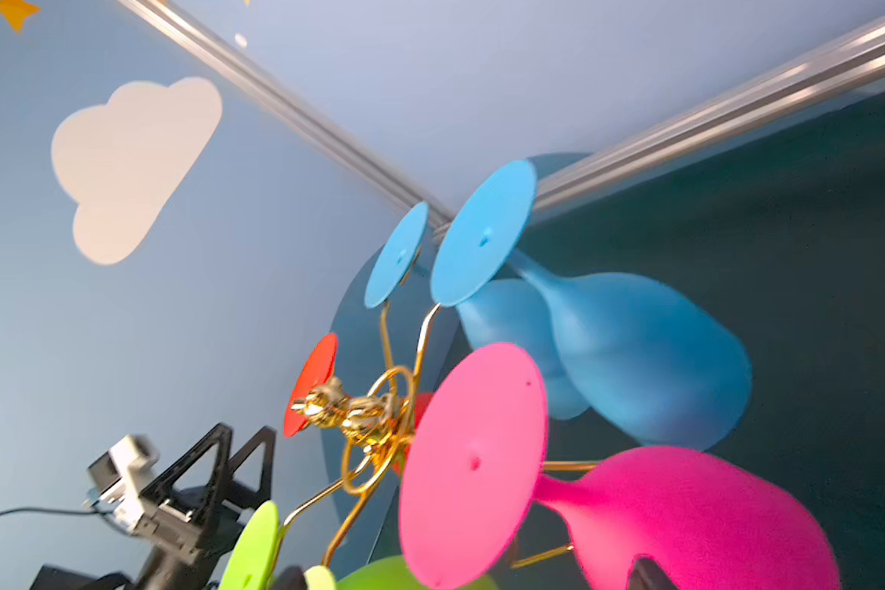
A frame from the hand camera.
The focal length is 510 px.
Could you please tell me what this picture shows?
Colourful stemmed goblets hang on a gold metal rack, with part of a black robot arm and a pale blue wall with a cloud shape behind them.

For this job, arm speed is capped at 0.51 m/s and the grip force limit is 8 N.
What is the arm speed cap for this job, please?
The arm speed is capped at 0.51 m/s.

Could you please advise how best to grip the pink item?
Gently, by its narrow stem.

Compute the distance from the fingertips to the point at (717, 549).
Roughly 0.139 m.

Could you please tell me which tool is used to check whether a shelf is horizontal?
A spirit level.

